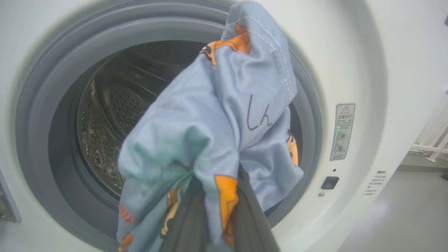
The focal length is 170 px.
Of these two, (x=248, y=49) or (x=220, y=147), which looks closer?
(x=220, y=147)

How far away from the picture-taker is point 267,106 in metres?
0.09

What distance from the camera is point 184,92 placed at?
8.5cm

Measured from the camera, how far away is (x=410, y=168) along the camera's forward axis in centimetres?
150.3

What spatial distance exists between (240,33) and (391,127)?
0.22 m

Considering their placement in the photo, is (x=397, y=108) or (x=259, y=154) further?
(x=397, y=108)

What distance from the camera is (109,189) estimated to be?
275 millimetres

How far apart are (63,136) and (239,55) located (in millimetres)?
203

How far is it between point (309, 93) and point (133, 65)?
44.3cm

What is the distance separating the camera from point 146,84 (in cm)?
47.1

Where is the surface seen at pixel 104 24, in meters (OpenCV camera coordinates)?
(-0.090, -0.083, 0.123)

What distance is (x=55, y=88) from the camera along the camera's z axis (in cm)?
13.3

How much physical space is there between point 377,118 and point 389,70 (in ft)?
0.19

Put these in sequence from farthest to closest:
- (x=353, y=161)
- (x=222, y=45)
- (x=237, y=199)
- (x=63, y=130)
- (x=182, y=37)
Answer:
1. (x=353, y=161)
2. (x=63, y=130)
3. (x=182, y=37)
4. (x=222, y=45)
5. (x=237, y=199)

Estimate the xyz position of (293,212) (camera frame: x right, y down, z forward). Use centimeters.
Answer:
(10.8, 12.1, 26.7)

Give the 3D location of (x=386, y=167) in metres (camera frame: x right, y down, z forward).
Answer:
(0.229, 0.046, 0.233)

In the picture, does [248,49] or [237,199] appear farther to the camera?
[248,49]

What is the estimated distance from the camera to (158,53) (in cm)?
43.8

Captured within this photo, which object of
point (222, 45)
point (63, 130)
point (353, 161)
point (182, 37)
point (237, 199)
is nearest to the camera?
point (237, 199)

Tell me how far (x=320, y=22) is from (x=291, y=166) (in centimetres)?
13.5

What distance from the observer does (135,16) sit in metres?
0.12

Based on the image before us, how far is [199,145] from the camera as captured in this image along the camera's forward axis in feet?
0.24
